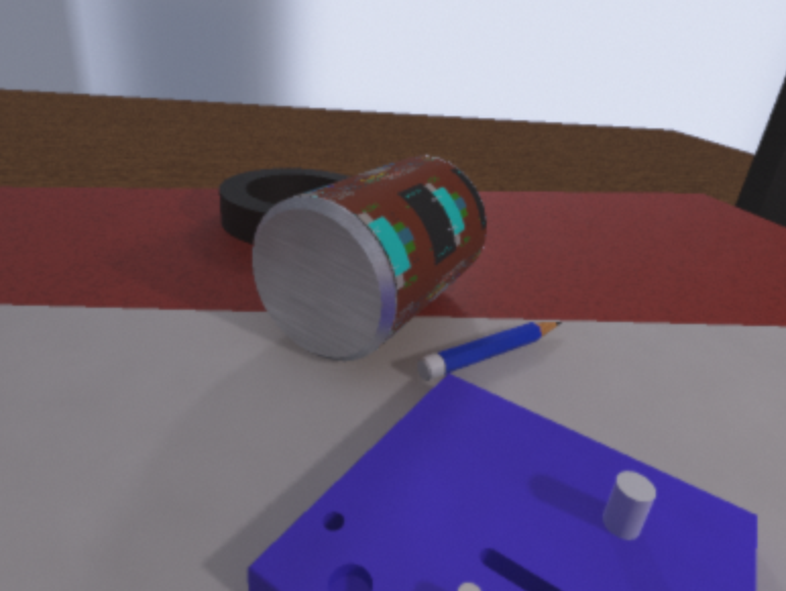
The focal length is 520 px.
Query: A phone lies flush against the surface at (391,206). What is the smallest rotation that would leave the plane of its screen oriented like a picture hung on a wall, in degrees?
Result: ~61 degrees
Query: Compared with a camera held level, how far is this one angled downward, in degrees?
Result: ~28 degrees
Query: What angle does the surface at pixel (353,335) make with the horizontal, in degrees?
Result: ~90 degrees
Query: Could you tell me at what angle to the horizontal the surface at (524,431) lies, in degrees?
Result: ~0 degrees
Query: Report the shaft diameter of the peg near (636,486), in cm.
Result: ~1.1 cm
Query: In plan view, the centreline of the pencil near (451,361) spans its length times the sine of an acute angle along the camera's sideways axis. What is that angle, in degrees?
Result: ~54 degrees
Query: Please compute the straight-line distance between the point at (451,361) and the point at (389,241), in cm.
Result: ~6.2 cm
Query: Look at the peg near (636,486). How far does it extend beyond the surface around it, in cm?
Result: ~1.6 cm
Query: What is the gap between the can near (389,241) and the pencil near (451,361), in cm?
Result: ~1.5 cm
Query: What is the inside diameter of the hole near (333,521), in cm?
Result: ~0.6 cm
